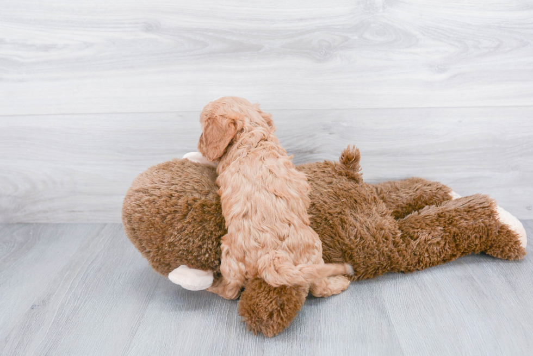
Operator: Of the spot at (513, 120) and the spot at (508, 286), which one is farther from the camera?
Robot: spot at (513, 120)
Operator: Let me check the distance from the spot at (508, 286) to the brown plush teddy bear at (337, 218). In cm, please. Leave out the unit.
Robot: 23.6
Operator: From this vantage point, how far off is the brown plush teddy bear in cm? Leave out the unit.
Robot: 63.8
